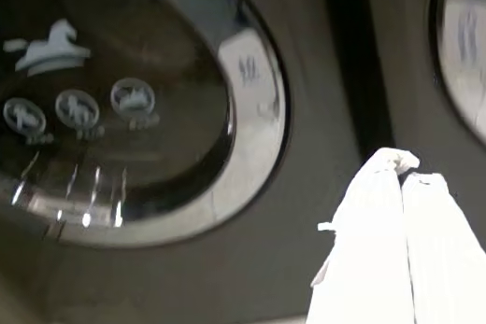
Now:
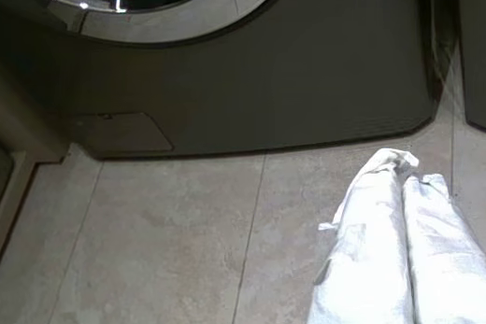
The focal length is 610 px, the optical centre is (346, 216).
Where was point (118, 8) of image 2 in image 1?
[117, 218]
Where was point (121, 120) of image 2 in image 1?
[105, 307]
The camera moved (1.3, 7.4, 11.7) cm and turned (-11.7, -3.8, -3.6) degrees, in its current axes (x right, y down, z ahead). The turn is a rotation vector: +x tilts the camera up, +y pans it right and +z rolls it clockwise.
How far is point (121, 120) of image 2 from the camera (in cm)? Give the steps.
Match in image 1: (105, 307)
Lens distortion: small
With the camera's turn undone = (105, 307) rotated by (11.7, 3.8, 3.6) degrees = (151, 168)
Disparity in y = 168 - 120 = 48 px
Pixels from centre = 168 - 216 = -48 px
Depth = (focal length × move down - pixels from centre × move ahead) / disparity = (610 × 7.4 - (-48) × 11.7) / 48 = (4514 - (-561.6)) / 48 = 5075.6 / 48 = 105.7 cm
